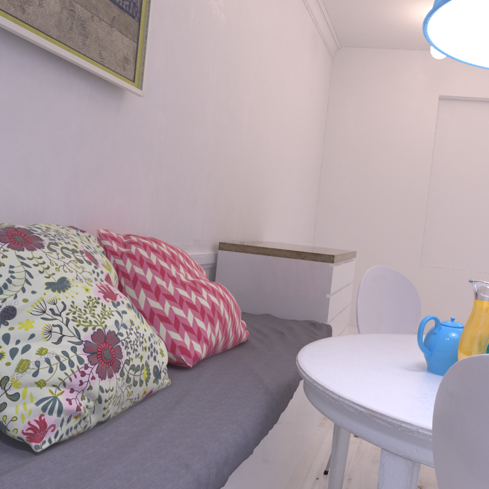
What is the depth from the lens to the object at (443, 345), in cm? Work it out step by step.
Edge pixels: (436, 316), (436, 374)
Actual span across the view: about 15.3 cm
Apparent span = 374 - 316 = 58 px
Focal length: about 560 px
Distance = focal length * actual span / apparent span = 560 * 15.3 / 58 = 147.7 cm
